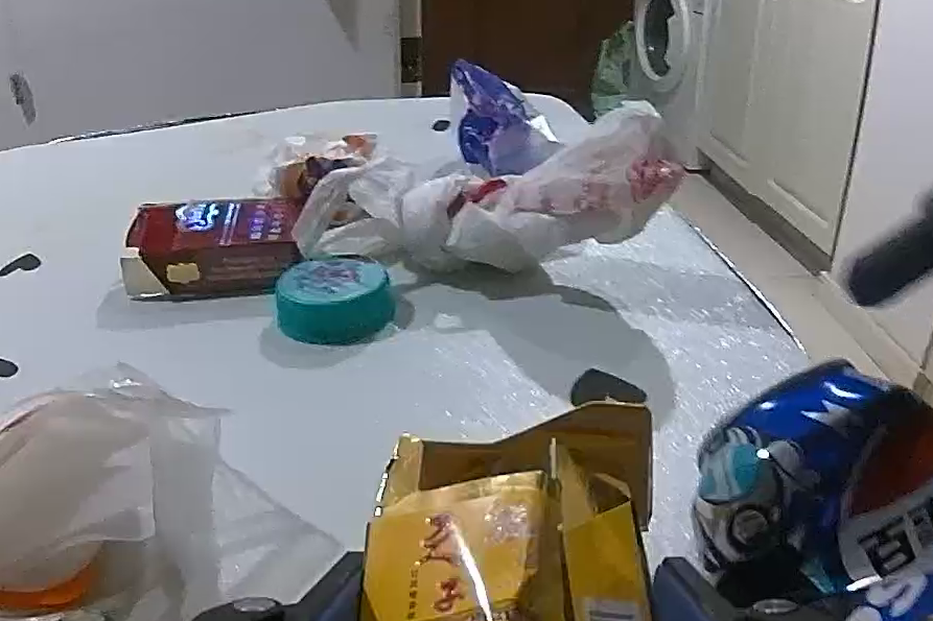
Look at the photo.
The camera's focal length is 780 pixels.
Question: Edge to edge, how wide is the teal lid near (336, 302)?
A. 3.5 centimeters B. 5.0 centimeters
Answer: B

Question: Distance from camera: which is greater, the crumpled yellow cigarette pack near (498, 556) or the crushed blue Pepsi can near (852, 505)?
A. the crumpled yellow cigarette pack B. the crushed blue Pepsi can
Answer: B

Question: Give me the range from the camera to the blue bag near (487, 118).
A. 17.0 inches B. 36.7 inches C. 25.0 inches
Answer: A

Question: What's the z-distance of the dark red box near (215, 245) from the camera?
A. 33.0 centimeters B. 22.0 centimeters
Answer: A

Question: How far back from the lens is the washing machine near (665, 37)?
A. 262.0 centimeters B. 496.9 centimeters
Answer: A

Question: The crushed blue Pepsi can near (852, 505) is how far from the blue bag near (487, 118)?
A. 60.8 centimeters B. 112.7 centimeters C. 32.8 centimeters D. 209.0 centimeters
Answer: C

